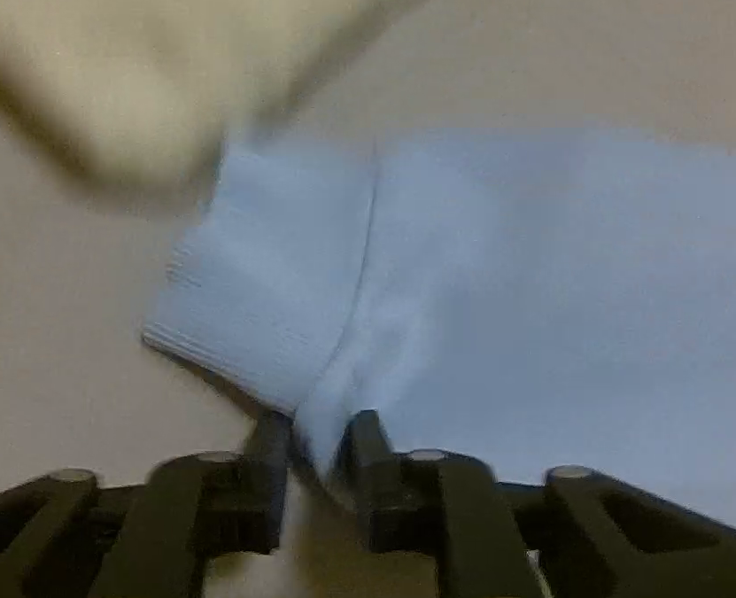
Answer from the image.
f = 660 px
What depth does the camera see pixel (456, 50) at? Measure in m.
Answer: 0.251 meters.
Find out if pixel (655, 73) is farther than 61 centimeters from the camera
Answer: Nope.
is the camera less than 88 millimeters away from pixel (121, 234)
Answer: Nope.
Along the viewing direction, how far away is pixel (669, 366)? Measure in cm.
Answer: 18.8 centimeters.
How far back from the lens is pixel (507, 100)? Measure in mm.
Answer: 240 millimeters.
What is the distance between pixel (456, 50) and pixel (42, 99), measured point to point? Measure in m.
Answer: 0.158 meters.
